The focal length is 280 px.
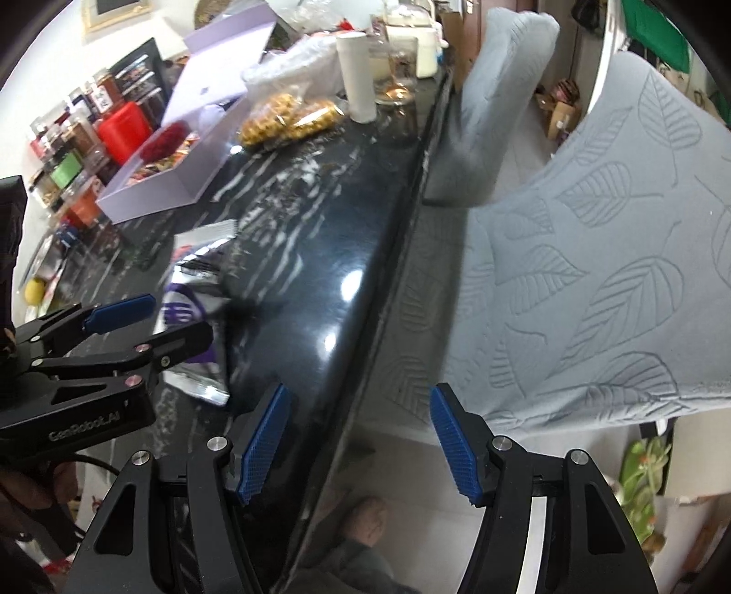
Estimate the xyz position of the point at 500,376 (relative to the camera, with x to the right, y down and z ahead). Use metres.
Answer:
(0.171, 0.078, 0.304)

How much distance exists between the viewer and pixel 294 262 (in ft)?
0.715

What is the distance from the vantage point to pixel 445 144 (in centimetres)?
49.9

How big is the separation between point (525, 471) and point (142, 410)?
0.418 ft

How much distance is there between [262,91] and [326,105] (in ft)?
0.336

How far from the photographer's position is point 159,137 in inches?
13.02

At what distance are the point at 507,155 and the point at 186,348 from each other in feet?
6.060

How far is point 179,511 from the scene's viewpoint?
13.8cm

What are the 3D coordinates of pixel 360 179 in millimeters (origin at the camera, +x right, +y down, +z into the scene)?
(1, -130, 255)

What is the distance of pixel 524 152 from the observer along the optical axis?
1.357m

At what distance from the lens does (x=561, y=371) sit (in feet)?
0.718

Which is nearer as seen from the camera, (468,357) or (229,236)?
(229,236)

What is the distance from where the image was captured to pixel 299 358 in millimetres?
183

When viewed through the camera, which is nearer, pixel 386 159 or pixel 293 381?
pixel 293 381

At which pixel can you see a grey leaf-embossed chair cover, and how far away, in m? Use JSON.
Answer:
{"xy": [594, 274], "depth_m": 0.208}

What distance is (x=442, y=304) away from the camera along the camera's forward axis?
0.461m

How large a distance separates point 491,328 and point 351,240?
24.7cm

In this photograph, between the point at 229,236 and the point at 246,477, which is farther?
the point at 229,236
